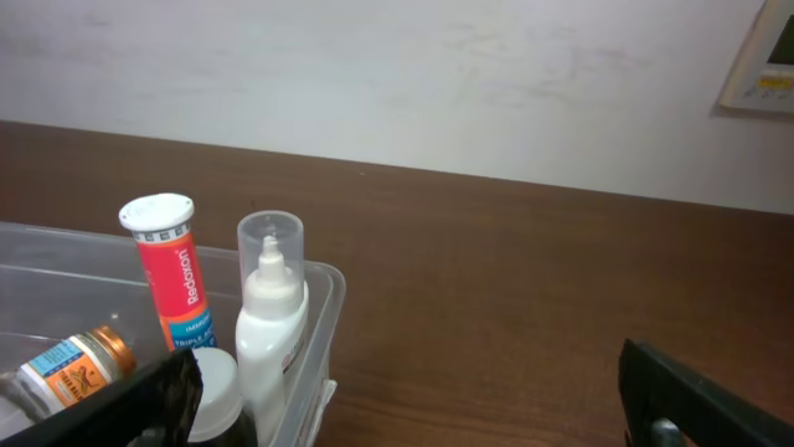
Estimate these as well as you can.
(1) Must the end effector translate rightward to align with the container at pixel <72, 277>? Reply YES or NO.
Solution: NO.
(2) The container at pixel <72, 277> — how far ahead of the fingertips along the approach axis? (in centimeters)
Solution: The container at pixel <72, 277>: 15.5 cm.
